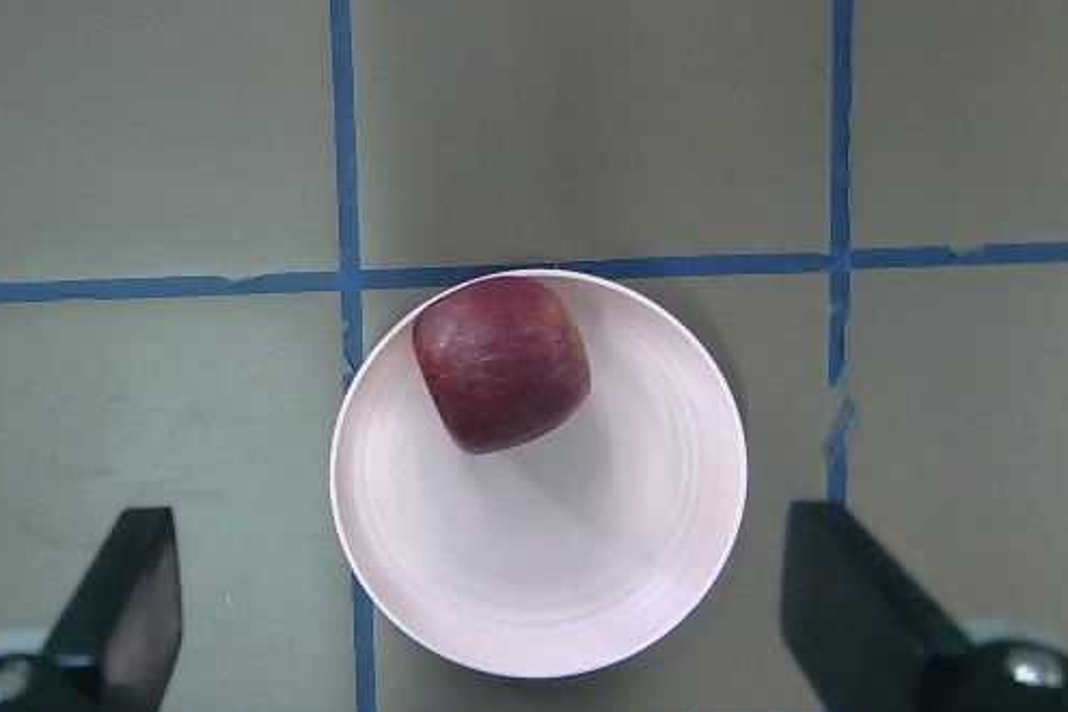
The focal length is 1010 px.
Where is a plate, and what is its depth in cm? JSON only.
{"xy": [544, 559], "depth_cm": 50.5}
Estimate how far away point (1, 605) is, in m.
0.51
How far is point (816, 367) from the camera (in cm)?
50.0
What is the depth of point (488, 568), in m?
0.51
